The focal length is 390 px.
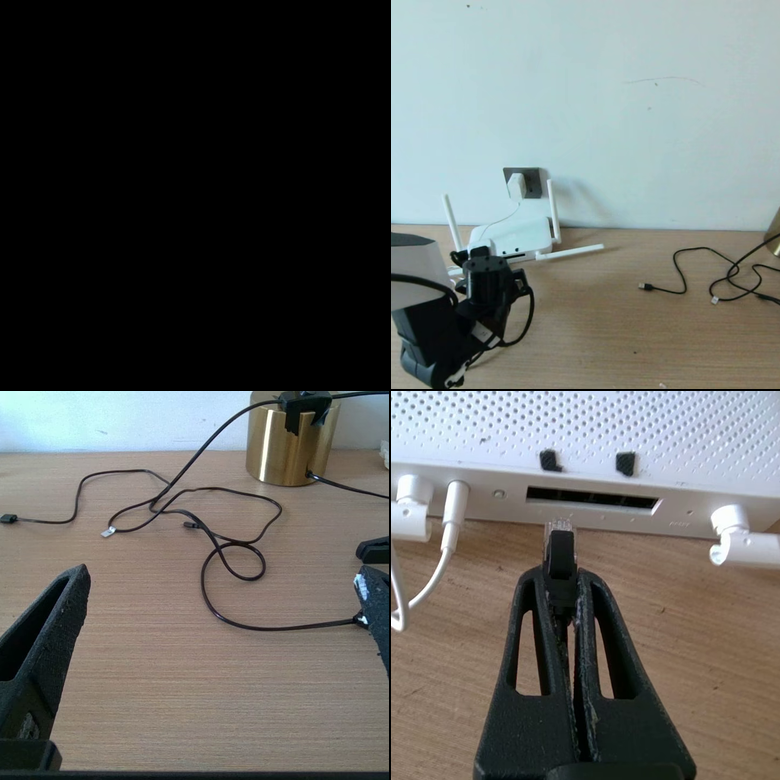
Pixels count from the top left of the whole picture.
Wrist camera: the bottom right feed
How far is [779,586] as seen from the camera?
0.598 ft

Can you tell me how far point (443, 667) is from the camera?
5.30 inches

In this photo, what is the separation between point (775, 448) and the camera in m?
0.164

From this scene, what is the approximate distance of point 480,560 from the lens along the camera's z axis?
0.156m

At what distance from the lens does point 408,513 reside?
0.130 m

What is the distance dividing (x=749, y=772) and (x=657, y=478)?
0.110 metres

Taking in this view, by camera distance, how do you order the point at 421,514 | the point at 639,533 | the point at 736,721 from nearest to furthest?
the point at 421,514 < the point at 736,721 < the point at 639,533

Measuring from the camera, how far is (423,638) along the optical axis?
0.452 feet

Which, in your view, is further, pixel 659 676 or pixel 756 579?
pixel 756 579

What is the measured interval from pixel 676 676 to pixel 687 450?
3.38 inches

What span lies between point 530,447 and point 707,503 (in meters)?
0.070

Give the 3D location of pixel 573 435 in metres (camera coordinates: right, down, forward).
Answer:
(-0.005, -0.055, 0.146)

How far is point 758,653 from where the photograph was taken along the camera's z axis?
0.545 ft

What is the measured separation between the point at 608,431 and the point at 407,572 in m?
0.096

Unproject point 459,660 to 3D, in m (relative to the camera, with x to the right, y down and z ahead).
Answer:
(-0.046, 0.028, 0.137)

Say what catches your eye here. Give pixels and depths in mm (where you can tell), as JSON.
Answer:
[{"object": "router", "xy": [574, 438], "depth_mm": 146}, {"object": "ethernet cable", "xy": [560, 550]}]

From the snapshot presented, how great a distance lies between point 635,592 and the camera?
0.166 m

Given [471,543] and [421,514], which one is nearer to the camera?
[421,514]
